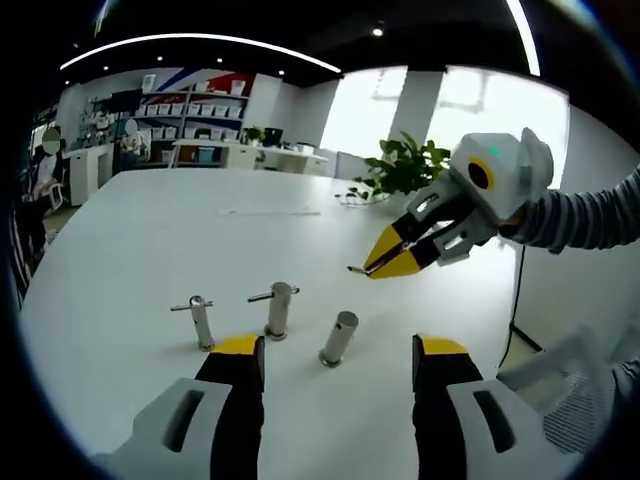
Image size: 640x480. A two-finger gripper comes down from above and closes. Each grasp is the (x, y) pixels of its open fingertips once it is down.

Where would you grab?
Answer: [[231, 318], [310, 306]]

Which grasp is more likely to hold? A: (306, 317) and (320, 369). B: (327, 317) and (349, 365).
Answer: B

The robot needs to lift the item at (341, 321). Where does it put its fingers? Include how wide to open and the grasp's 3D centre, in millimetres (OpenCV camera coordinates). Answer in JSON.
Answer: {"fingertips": [[318, 330], [358, 348]], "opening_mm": 42, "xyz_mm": [5, 90, 187]}

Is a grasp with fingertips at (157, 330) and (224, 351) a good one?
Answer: No

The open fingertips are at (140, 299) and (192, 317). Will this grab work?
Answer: No

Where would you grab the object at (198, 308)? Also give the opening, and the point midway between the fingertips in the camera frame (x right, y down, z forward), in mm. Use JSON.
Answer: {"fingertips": [[168, 342], [224, 304]], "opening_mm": 73, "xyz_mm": [-123, 70, 154]}

